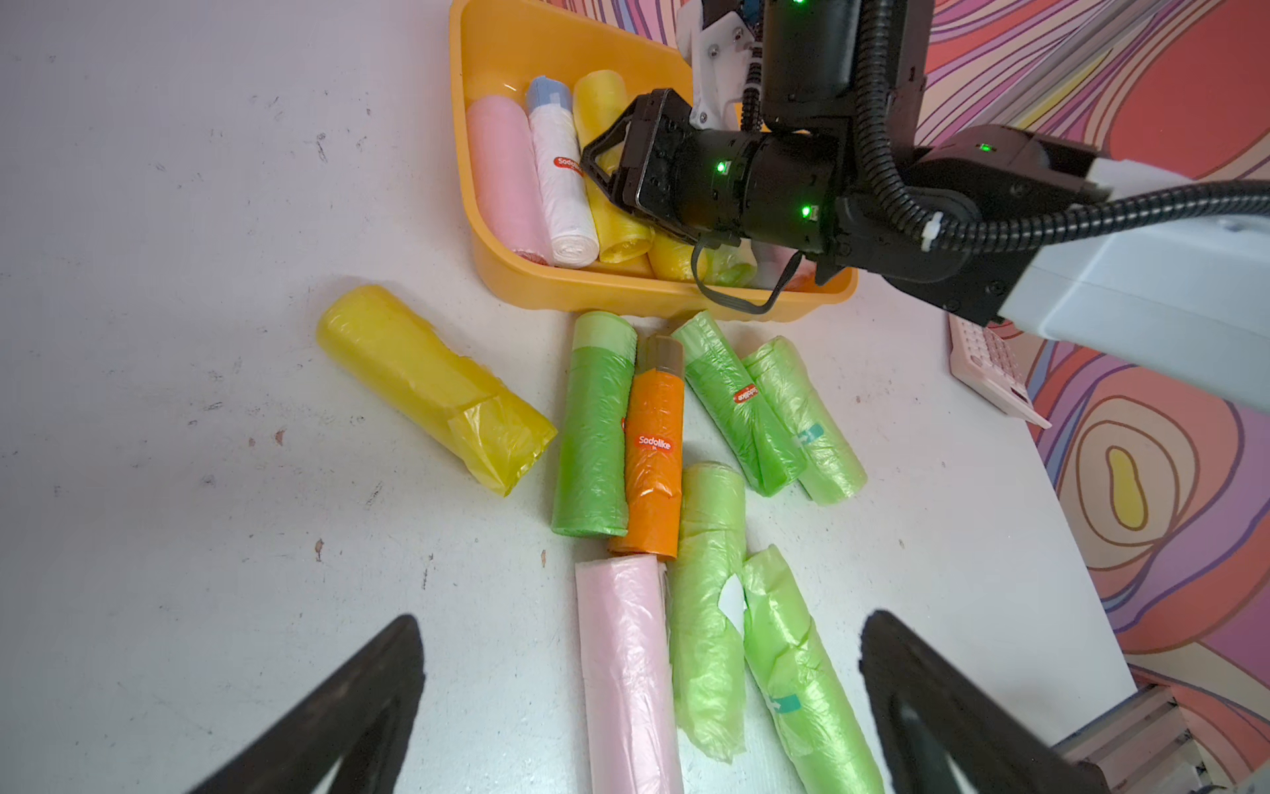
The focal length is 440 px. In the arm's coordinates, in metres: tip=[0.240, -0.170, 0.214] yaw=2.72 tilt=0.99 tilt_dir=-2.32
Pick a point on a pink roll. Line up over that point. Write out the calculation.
Pink roll: pixel (632, 737)
Where the gripper would land: (485, 625)
Error right in the image ~ 0.074 m
Error up in the image ~ -0.049 m
Image right, in the arm's axes = (cos(yaw), sin(yaw)) = (cos(2.72), sin(2.72)) = (-0.912, 0.409)
Image up, in the arm's axes = (-sin(yaw), cos(yaw)) = (-0.409, -0.912)
Move = error right * image right + error up * image up = 0.074 * (-0.912, 0.409) + (-0.049) * (-0.409, -0.912) = (-0.047, 0.075) m
Target = tip + move = (0.240, -0.170) + (-0.047, 0.075) = (0.193, -0.095) m
Distance to move = sqrt((-0.047)**2 + 0.075**2) = 0.089 m
Lined up already (within 0.02 m)? 0.089 >= 0.02, so no
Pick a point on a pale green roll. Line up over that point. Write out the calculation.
Pale green roll: pixel (708, 649)
Where the gripper would land: (485, 625)
Error right in the image ~ 0.120 m
Error up in the image ~ -0.012 m
Image right, in the arm's axes = (cos(yaw), sin(yaw)) = (cos(2.72), sin(2.72)) = (-0.912, 0.409)
Image up, in the arm's axes = (-sin(yaw), cos(yaw)) = (-0.409, -0.912)
Move = error right * image right + error up * image up = 0.120 * (-0.912, 0.409) + (-0.012) * (-0.409, -0.912) = (-0.105, 0.060) m
Target = tip + move = (0.240, -0.170) + (-0.105, 0.060) = (0.135, -0.110) m
Distance to move = sqrt((-0.105)**2 + 0.060**2) = 0.121 m
Lined up already (within 0.02 m)? 0.121 >= 0.02, so no
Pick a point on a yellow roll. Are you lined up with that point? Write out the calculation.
Yellow roll: pixel (602, 89)
Where the gripper would land: (485, 625)
Error right in the image ~ 0.028 m
Error up in the image ~ 0.372 m
Image right, in the arm's axes = (cos(yaw), sin(yaw)) = (cos(2.72), sin(2.72)) = (-0.912, 0.409)
Image up, in the arm's axes = (-sin(yaw), cos(yaw)) = (-0.409, -0.912)
Move = error right * image right + error up * image up = 0.028 * (-0.912, 0.409) + 0.372 * (-0.409, -0.912) = (-0.178, -0.328) m
Target = tip + move = (0.240, -0.170) + (-0.178, -0.328) = (0.062, -0.498) m
Distance to move = sqrt((-0.178)**2 + (-0.328)**2) = 0.373 m
Lined up (within 0.02 m)? 0.373 >= 0.02, so no
